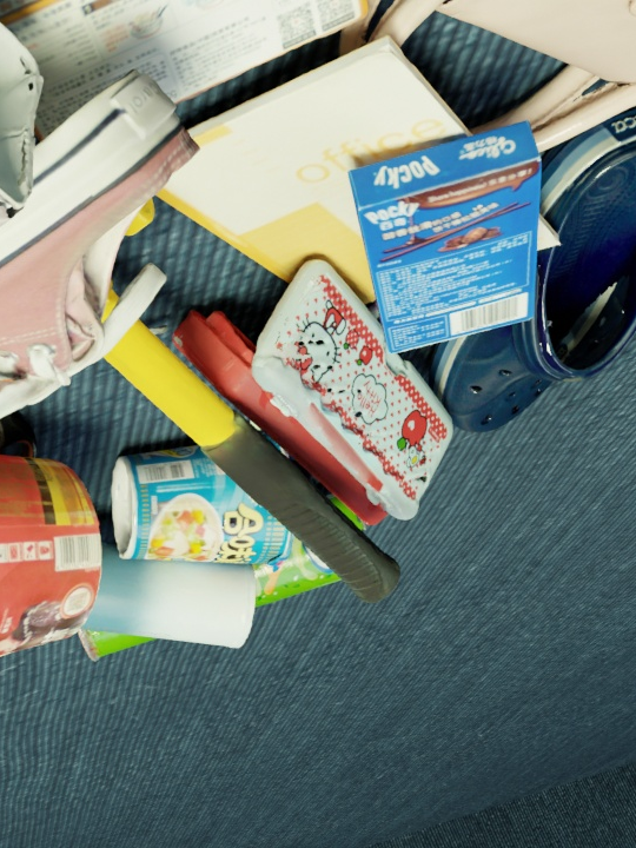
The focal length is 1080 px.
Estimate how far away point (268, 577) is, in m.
0.813
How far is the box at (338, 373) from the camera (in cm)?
66.4
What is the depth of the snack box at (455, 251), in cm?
55.6
